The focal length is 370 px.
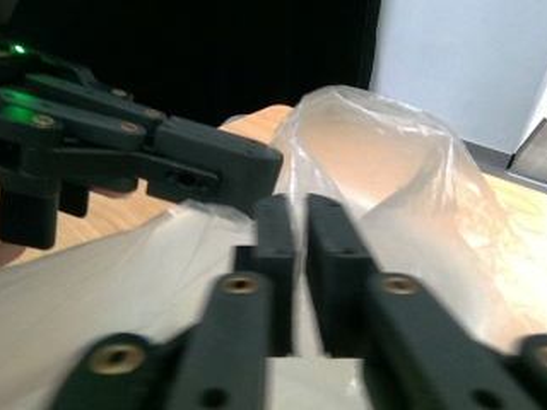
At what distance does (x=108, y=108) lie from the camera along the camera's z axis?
0.12 m

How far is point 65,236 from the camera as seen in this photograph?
398 millimetres

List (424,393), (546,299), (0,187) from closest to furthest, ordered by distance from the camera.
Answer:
(424,393)
(0,187)
(546,299)

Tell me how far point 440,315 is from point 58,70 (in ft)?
0.48

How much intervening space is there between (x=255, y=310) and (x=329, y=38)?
1.74m

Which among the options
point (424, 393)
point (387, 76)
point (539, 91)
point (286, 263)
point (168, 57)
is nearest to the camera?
point (424, 393)

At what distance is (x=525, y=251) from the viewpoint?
373 mm

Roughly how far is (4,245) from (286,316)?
12.2cm

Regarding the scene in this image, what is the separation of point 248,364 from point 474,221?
1.377 ft

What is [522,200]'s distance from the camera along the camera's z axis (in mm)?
440

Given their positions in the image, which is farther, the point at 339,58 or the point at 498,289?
the point at 339,58

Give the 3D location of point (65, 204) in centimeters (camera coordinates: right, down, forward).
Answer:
(-7.9, 0.0, 13.8)

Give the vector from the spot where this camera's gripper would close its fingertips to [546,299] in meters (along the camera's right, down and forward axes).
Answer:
(0.229, 0.076, 0.212)

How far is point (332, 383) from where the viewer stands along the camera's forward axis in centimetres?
26.5

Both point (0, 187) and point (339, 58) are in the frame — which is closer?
point (0, 187)

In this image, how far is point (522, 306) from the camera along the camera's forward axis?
319mm

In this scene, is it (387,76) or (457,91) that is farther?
(387,76)

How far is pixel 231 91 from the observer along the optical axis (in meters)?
1.46

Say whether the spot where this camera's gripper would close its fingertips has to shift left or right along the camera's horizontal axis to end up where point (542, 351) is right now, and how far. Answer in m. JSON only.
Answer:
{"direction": "right", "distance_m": 0.034}

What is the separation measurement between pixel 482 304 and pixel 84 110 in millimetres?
336

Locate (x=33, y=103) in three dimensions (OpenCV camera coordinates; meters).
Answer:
(-0.069, -0.029, 0.104)

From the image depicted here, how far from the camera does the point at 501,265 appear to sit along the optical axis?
35.7 cm

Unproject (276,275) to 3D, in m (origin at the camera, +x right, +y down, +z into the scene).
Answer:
(0.000, 0.015, 0.076)

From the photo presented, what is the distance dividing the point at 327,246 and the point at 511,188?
1.559ft

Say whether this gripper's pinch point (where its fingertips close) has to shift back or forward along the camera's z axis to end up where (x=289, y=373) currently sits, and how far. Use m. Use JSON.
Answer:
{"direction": "forward", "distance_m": 0.157}

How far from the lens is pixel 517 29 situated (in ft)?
4.68

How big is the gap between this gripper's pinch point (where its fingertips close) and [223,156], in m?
0.03
